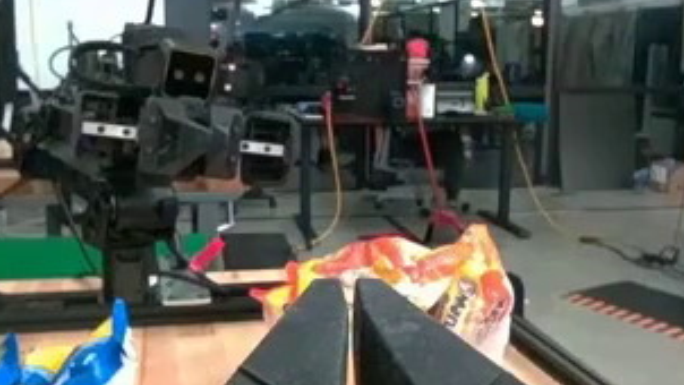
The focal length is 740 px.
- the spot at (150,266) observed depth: 2.5 ft
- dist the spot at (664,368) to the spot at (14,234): 7.5 ft
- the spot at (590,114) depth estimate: 18.4 ft
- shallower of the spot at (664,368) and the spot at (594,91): the spot at (664,368)
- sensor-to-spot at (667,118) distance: 18.9 ft
